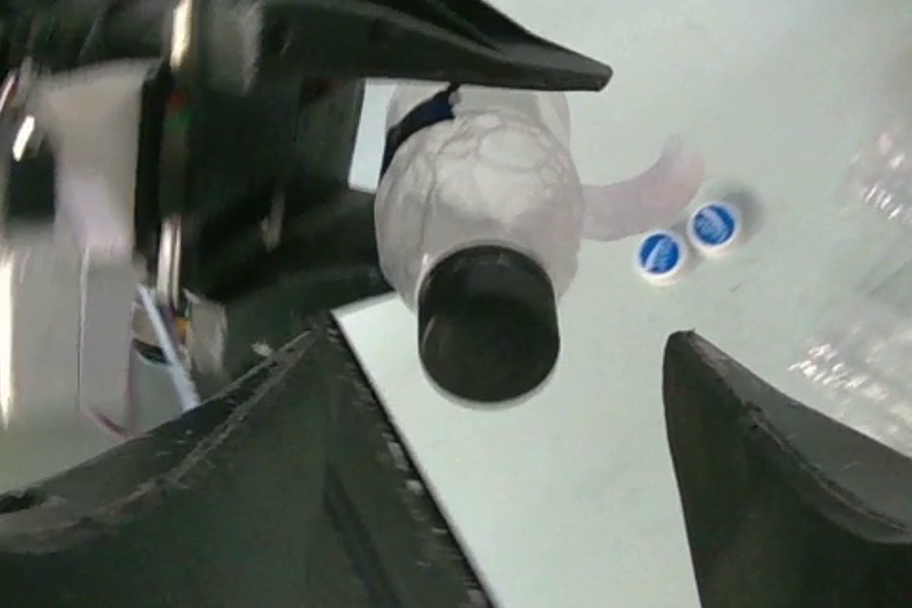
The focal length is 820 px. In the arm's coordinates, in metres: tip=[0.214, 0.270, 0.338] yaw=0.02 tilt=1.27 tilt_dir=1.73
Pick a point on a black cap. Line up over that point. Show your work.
Black cap: at (485, 306)
Where the gripper would land: (545, 368)
Error right in the picture ≈ -0.009 m
Error up in the picture ≈ 0.012 m
Picture right, in the arm's axes = (cos(yaw), sin(yaw)) = (cos(0.02), sin(0.02)) = (1.000, 0.020)
Picture up, in the arm's axes = (-sin(yaw), cos(yaw)) = (-0.020, 1.000)
Move = error right · picture right + error up · picture up = -0.009 · (1.000, 0.020) + 0.012 · (-0.020, 1.000) = (-0.009, 0.012) m
Goal = tip + move = (0.214, 0.270) + (-0.009, 0.012) = (0.205, 0.282) m
Length of the move = √((-0.009)² + 0.012²) = 0.015 m
Lined up to begin with (within 0.02 m)? 0.015 < 0.02, so yes
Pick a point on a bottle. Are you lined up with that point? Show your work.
Bottle: at (479, 192)
Where the gripper would land: (545, 368)
Error right in the picture ≈ -0.017 m
Error up in the picture ≈ 0.045 m
Picture right, in the arm's axes = (cos(yaw), sin(yaw)) = (cos(0.02), sin(0.02)) = (1.000, 0.020)
Picture up, in the arm's axes = (-sin(yaw), cos(yaw)) = (-0.020, 1.000)
Move = error right · picture right + error up · picture up = -0.017 · (1.000, 0.020) + 0.045 · (-0.020, 1.000) = (-0.018, 0.045) m
Goal = tip + move = (0.214, 0.270) + (-0.018, 0.045) = (0.196, 0.315) m
Length of the move = √((-0.018)² + 0.045²) = 0.048 m
Lined up (within 0.02 m)? 0.048 ≥ 0.02, so no
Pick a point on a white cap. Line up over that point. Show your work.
White cap: at (715, 221)
Where the gripper would land: (545, 368)
Error right in the picture ≈ -0.005 m, ignoring height (the point only appears right of the landing spot because of the viewpoint)
Error up in the picture ≈ 0.139 m
Picture right, in the arm's axes = (cos(yaw), sin(yaw)) = (cos(0.02), sin(0.02)) = (1.000, 0.020)
Picture up, in the arm's axes = (-sin(yaw), cos(yaw)) = (-0.020, 1.000)
Move = error right · picture right + error up · picture up = -0.005 · (1.000, 0.020) + 0.139 · (-0.020, 1.000) = (-0.008, 0.139) m
Goal = tip + move = (0.214, 0.270) + (-0.008, 0.139) = (0.206, 0.409) m
Length of the move = √((-0.008)² + 0.139²) = 0.139 m
Lined up to begin with (within 0.02 m)? 0.139 ≥ 0.02, so no
